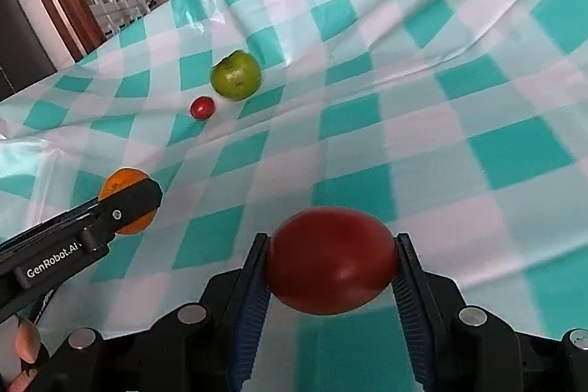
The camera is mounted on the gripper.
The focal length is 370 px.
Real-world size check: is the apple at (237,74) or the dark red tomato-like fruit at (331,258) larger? apple
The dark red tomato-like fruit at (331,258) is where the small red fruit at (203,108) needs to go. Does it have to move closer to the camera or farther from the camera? closer
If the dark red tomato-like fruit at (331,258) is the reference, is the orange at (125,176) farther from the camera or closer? farther
